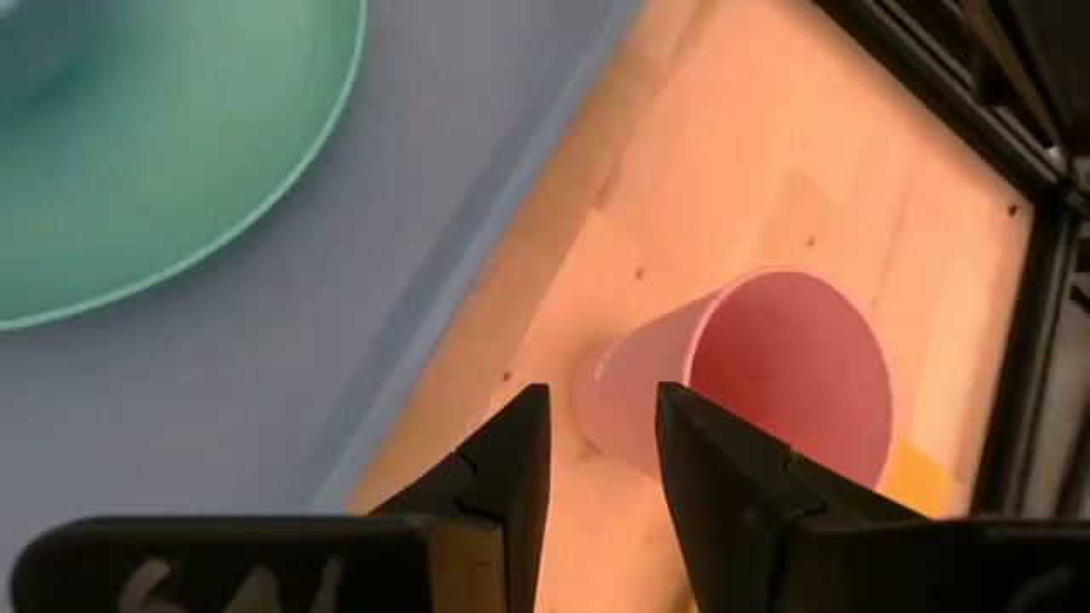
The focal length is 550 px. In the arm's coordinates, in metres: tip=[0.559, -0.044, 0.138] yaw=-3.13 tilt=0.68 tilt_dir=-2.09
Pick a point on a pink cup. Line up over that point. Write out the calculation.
Pink cup: at (748, 383)
Spot straight below the gripper: (453, 415)
Gap right in the image ~ 0.101 m
Gap up in the image ~ 0.012 m
Image right, in the arm's axes = (cos(yaw), sin(yaw)) = (cos(-3.13), sin(-3.13)) = (-1.000, -0.012)
Image up, in the arm's axes = (-sin(yaw), cos(yaw)) = (0.012, -1.000)
Move = gap right * image right + gap up * image up = 0.101 * (-1.000, -0.012) + 0.012 * (0.012, -1.000) = (-0.101, -0.013) m
Goal = tip + move = (0.559, -0.044) + (-0.101, -0.013) = (0.458, -0.057) m
Length of the move = sqrt((-0.101)**2 + (-0.013)**2) = 0.102 m
Lined up already (within 0.02 m)? 0.102 >= 0.02, so no
